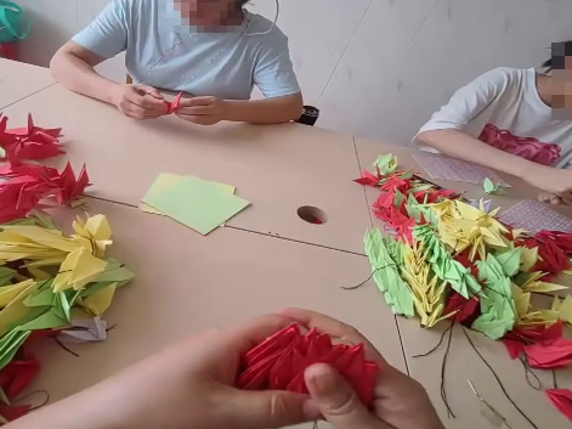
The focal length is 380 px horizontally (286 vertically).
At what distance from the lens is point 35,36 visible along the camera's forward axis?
5.117 ft

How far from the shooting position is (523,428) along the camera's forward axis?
17.60 inches

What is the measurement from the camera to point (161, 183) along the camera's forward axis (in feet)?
1.923

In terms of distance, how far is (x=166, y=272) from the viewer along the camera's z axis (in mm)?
461

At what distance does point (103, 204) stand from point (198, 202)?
13.8 centimetres

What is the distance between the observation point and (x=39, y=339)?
348 millimetres

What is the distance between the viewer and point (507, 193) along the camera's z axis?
2.971ft

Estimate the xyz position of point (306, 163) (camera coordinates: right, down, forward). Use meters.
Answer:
(0.037, -0.139, 0.786)

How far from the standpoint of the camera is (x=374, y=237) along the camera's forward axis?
24.09 inches

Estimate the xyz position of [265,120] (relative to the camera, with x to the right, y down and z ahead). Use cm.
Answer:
(-5.1, -29.0, 87.3)

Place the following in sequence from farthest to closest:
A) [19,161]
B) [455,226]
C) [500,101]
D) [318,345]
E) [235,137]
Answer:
1. [500,101]
2. [235,137]
3. [455,226]
4. [19,161]
5. [318,345]

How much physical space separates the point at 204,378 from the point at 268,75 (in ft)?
2.881

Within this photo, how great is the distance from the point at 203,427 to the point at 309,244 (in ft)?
1.318

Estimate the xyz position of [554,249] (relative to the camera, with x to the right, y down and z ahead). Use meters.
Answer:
(0.459, 0.075, 0.754)

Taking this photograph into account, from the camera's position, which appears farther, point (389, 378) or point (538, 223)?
point (538, 223)

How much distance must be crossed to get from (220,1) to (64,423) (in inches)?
37.31

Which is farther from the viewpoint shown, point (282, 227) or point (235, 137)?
point (235, 137)

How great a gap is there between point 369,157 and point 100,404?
2.685ft

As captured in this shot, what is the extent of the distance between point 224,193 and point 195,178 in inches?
2.47

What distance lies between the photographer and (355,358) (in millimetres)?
206

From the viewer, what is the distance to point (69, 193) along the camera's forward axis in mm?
477

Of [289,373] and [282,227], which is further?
[282,227]

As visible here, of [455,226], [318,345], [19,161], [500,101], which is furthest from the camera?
[500,101]
